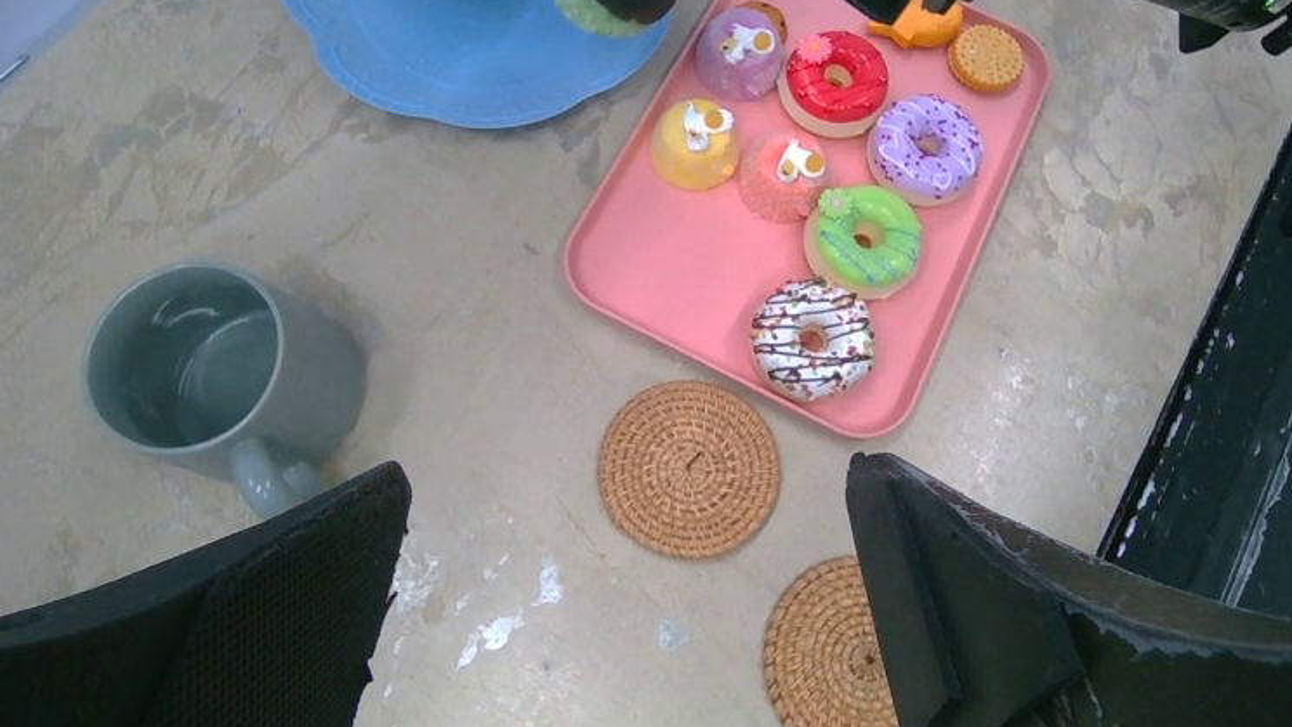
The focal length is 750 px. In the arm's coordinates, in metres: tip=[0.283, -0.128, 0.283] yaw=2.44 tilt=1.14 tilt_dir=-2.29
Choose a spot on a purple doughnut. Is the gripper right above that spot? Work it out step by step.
Purple doughnut: at (929, 170)
Going straight down, the gripper lands at: (646, 544)
Error right in the image ≈ 0.164 m
Error up in the image ≈ 0.210 m
Image right, in the arm's axes = (cos(yaw), sin(yaw)) = (cos(2.44), sin(2.44)) = (-0.764, 0.645)
Image up, in the arm's axes = (-sin(yaw), cos(yaw)) = (-0.645, -0.764)
Move = error right * image right + error up * image up = 0.164 * (-0.764, 0.645) + 0.210 * (-0.645, -0.764) = (-0.261, -0.055) m
Target = tip + move = (0.283, -0.128) + (-0.261, -0.055) = (0.022, -0.183) m
Distance to move = sqrt((-0.261)^2 + (-0.055)^2) = 0.267 m
Lined up (within 0.02 m)? 0.267 >= 0.02, so no
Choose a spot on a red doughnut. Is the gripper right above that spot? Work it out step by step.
Red doughnut: at (832, 101)
Going straight down, the gripper lands at: (646, 544)
Error right in the image ≈ 0.110 m
Error up in the image ≈ 0.258 m
Image right, in the arm's axes = (cos(yaw), sin(yaw)) = (cos(2.44), sin(2.44)) = (-0.764, 0.645)
Image up, in the arm's axes = (-sin(yaw), cos(yaw)) = (-0.645, -0.764)
Move = error right * image right + error up * image up = 0.110 * (-0.764, 0.645) + 0.258 * (-0.645, -0.764) = (-0.250, -0.126) m
Target = tip + move = (0.283, -0.128) + (-0.250, -0.126) = (0.033, -0.254) m
Distance to move = sqrt((-0.250)^2 + (-0.126)^2) = 0.280 m
Lined up (within 0.02 m)? 0.280 >= 0.02, so no
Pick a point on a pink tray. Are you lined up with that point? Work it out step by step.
Pink tray: at (679, 262)
Going straight down, the gripper lands at: (646, 544)
Error right in the image ≈ 0.018 m
Error up in the image ≈ 0.163 m
Image right, in the arm's axes = (cos(yaw), sin(yaw)) = (cos(2.44), sin(2.44)) = (-0.764, 0.645)
Image up, in the arm's axes = (-sin(yaw), cos(yaw)) = (-0.645, -0.764)
Move = error right * image right + error up * image up = 0.018 * (-0.764, 0.645) + 0.163 * (-0.645, -0.764) = (-0.119, -0.113) m
Target = tip + move = (0.283, -0.128) + (-0.119, -0.113) = (0.164, -0.241) m
Distance to move = sqrt((-0.119)^2 + (-0.113)^2) = 0.164 m
Lined up (within 0.02 m)? 0.164 >= 0.02, so no
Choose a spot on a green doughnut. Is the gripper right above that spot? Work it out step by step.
Green doughnut: at (863, 228)
Going straight down, the gripper lands at: (646, 544)
Error right in the image ≈ 0.126 m
Error up in the image ≈ 0.180 m
Image right, in the arm's axes = (cos(yaw), sin(yaw)) = (cos(2.44), sin(2.44)) = (-0.764, 0.645)
Image up, in the arm's axes = (-sin(yaw), cos(yaw)) = (-0.645, -0.764)
Move = error right * image right + error up * image up = 0.126 * (-0.764, 0.645) + 0.180 * (-0.645, -0.764) = (-0.212, -0.056) m
Target = tip + move = (0.283, -0.128) + (-0.212, -0.056) = (0.071, -0.184) m
Distance to move = sqrt((-0.212)^2 + (-0.056)^2) = 0.219 m
Lined up (within 0.02 m)? 0.219 >= 0.02, so no
